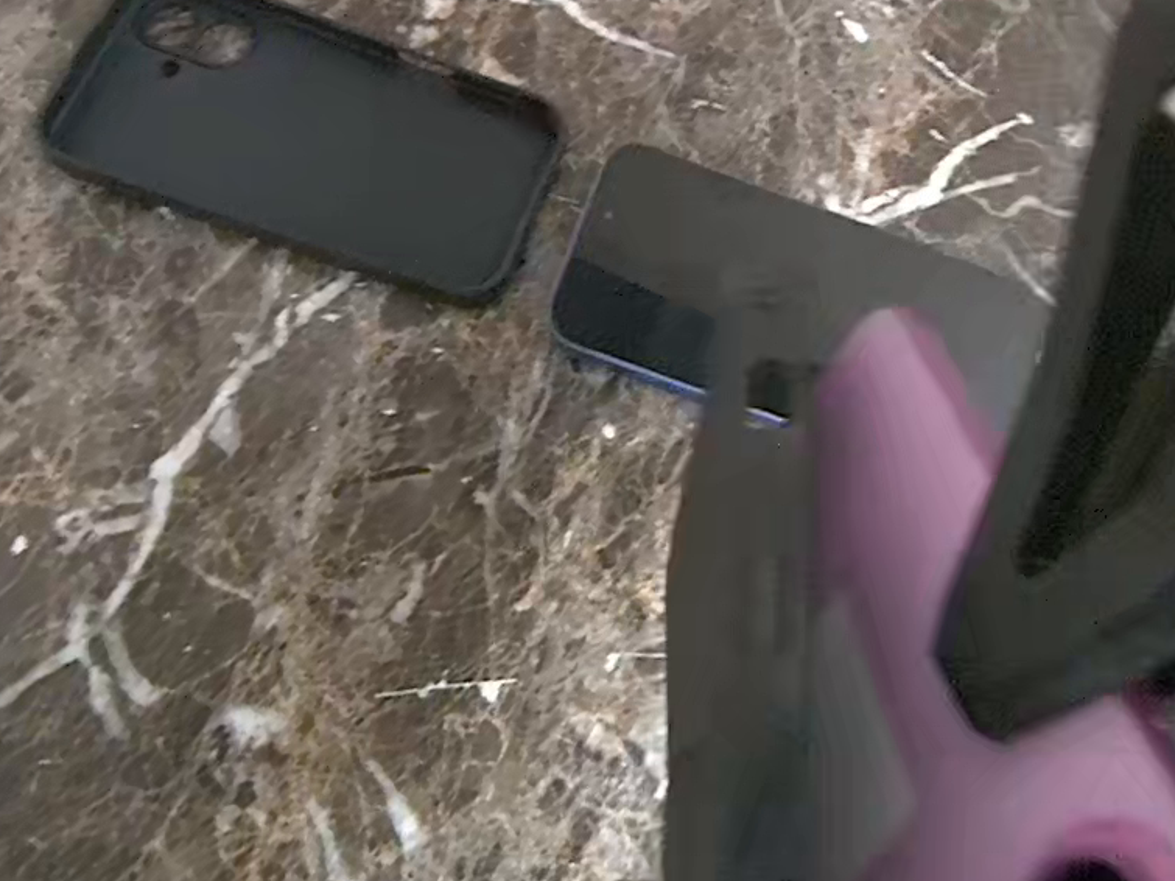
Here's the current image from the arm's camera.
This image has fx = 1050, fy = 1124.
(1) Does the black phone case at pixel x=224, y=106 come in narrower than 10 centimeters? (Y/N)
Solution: Y.
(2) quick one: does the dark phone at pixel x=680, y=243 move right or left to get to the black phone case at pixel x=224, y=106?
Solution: left
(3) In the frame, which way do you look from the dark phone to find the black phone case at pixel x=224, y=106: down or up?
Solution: up
